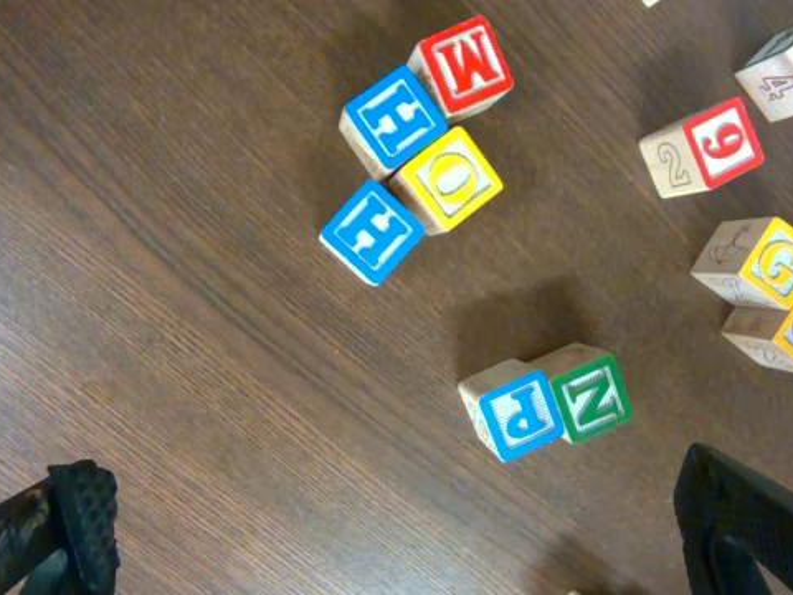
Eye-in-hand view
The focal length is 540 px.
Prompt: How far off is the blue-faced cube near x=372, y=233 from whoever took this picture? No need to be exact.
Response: 20 cm

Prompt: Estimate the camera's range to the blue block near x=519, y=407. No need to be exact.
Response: 22 cm

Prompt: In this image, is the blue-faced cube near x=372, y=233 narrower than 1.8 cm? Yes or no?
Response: No

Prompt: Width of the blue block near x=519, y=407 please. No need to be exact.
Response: 3 cm

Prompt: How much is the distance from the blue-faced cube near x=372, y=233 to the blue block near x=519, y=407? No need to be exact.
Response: 9 cm

